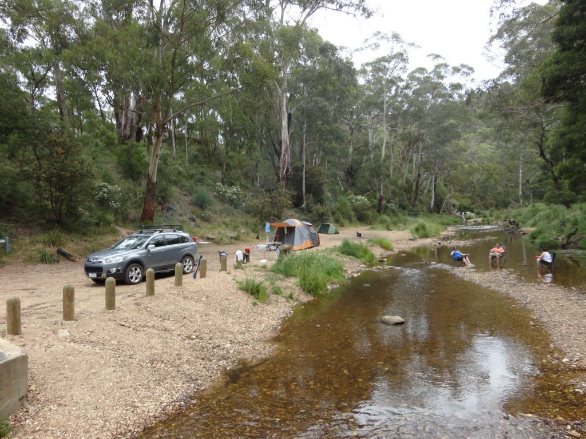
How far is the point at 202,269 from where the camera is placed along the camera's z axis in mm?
11227

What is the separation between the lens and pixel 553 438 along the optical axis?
447 centimetres

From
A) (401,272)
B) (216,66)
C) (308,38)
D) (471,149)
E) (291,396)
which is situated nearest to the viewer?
(291,396)

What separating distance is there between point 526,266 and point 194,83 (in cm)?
2202

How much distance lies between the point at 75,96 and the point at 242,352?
91.0 feet

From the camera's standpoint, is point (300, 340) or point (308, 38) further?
point (308, 38)

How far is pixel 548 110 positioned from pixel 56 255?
96.8 feet

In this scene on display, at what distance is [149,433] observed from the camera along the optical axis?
463 cm

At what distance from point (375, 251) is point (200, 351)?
17202 millimetres

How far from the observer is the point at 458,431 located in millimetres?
4680

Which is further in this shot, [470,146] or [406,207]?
[470,146]

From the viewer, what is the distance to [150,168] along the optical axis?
1989cm

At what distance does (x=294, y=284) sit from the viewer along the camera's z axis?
1259 centimetres

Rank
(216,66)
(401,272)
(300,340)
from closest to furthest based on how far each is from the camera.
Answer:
(300,340)
(401,272)
(216,66)

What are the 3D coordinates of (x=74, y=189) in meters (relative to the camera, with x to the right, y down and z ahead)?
(-9.38, -1.29, 15.95)

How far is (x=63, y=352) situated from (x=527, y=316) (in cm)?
1023

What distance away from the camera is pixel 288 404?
17.7ft

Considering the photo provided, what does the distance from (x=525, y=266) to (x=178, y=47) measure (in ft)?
64.1

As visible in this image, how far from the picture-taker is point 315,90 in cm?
3512

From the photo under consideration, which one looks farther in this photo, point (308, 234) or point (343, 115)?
point (343, 115)

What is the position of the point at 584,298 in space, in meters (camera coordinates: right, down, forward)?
(8.40, 2.27, 10.70)

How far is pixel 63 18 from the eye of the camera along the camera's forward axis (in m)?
18.9

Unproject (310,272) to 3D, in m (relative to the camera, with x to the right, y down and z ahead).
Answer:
(0.62, 1.89, 13.12)
